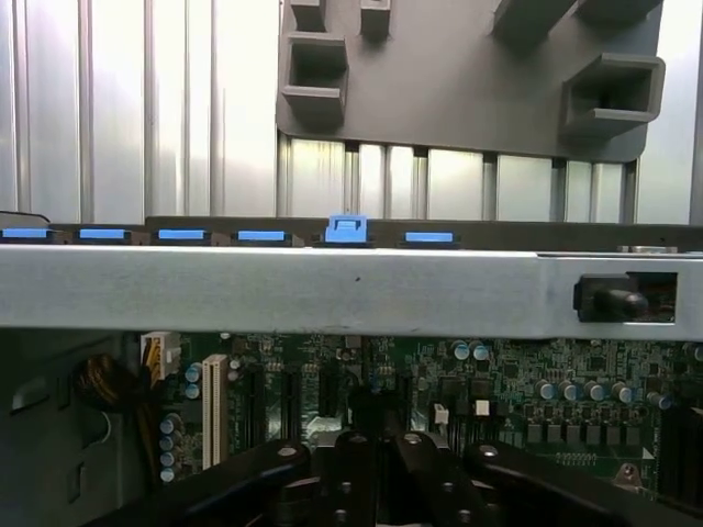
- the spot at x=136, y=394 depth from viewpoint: 18.6 centimetres.
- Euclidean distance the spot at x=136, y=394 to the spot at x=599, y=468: 23.8 centimetres.
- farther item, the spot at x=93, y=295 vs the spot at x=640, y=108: The spot at x=640, y=108.
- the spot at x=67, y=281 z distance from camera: 8.5 centimetres.
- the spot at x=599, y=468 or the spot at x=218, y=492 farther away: The spot at x=599, y=468.
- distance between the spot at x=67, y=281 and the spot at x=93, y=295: 0.6 centimetres.
